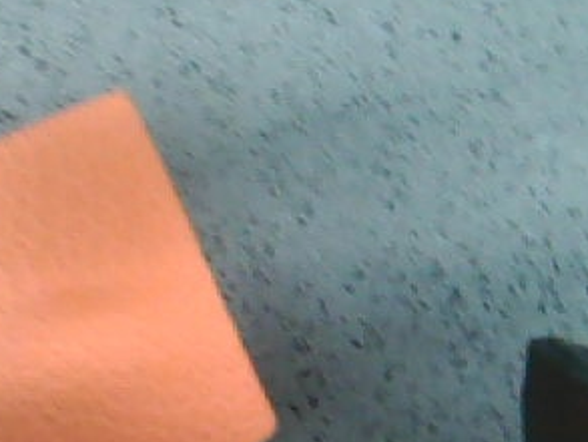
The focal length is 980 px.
the surface at column 91, row 51 distance to camera (m) ... 0.22
depth of the surface at column 63, row 262 (m) ... 0.15
viewer distance to the surface at column 135, row 224 (m) ... 0.15
lens-to-surface at column 394, row 83 distance (m) ... 0.24
viewer distance to the surface at column 556, row 282 (m) ... 0.23
d(the surface at column 488, row 21, the surface at column 135, row 224) (m) ... 0.13
